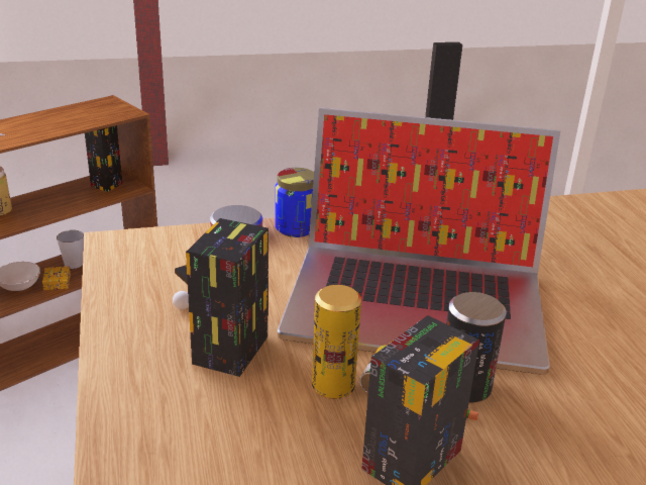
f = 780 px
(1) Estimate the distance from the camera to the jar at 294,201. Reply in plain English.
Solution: Roughly 49.1 inches from the viewpoint.
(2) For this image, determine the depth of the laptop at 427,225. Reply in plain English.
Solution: 47.2 inches from the camera.
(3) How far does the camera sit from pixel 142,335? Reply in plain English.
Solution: Pixel 142,335 sits about 40.8 inches away.
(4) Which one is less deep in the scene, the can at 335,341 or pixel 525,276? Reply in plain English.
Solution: The can at 335,341 is nearer.
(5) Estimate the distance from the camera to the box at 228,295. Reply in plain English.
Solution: Approximately 36.0 inches.
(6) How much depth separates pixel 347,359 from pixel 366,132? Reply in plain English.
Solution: Pixel 366,132 is 10.4 inches farther back.
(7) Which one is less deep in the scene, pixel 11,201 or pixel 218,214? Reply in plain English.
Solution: Looks like pixel 218,214.
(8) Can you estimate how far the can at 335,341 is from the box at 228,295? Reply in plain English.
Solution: Around 5.4 inches, point to point.
